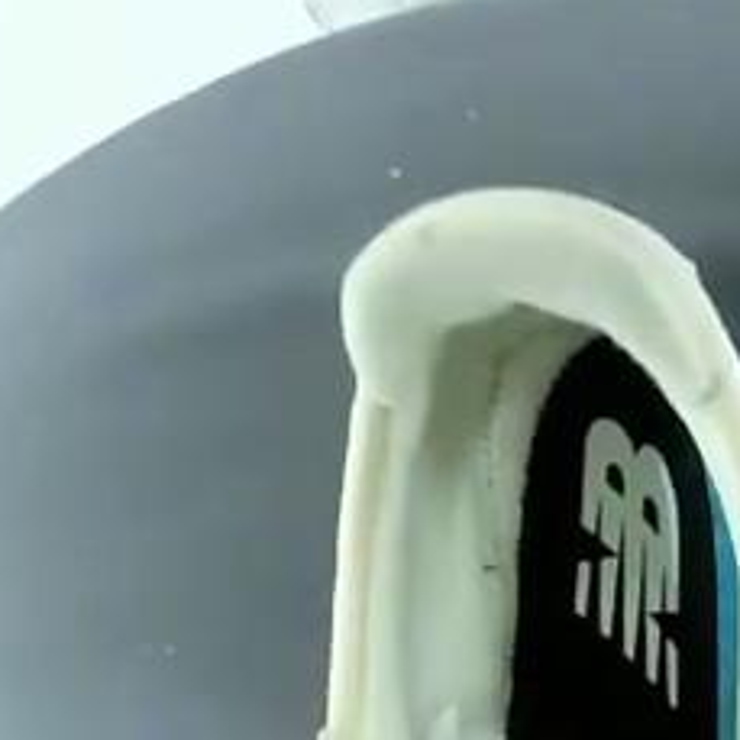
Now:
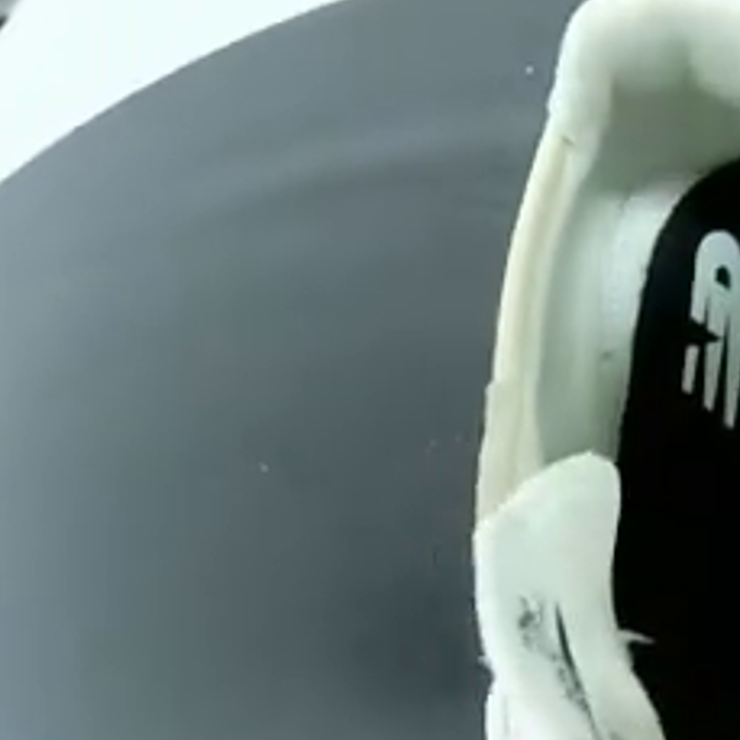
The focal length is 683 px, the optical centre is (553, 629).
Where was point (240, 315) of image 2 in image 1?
[125, 478]
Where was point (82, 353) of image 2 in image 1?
out of view
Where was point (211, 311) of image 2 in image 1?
[97, 473]
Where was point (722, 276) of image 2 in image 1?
[613, 477]
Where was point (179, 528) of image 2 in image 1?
[100, 702]
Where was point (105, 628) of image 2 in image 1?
out of view
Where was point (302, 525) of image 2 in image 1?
[215, 709]
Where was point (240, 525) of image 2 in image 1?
[157, 704]
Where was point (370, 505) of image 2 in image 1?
[277, 693]
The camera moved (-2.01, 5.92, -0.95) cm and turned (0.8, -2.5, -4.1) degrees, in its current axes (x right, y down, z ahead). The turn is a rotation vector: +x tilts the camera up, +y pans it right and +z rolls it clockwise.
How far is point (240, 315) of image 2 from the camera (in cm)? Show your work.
Same point in image 1: (125, 478)
Lens distortion: too large to triangulate
Depth ≈ 22.1 cm
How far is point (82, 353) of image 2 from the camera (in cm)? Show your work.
Same point in image 1: out of view, so can't triangulate
Depth ≈ 23.9 cm
